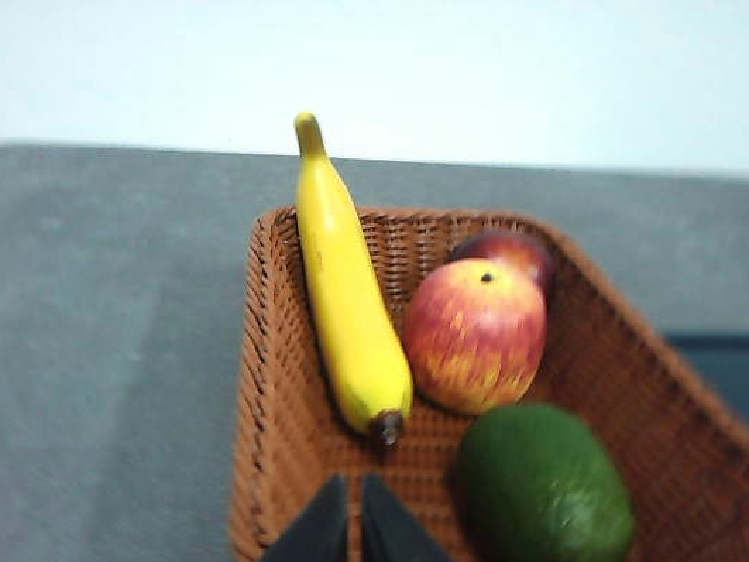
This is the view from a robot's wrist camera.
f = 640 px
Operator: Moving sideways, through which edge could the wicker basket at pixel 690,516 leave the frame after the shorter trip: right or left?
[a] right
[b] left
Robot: a
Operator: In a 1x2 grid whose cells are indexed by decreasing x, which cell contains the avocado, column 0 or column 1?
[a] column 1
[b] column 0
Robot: b
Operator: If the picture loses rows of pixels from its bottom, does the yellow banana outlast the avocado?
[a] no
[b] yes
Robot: b
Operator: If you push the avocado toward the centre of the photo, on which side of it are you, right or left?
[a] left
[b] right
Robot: b
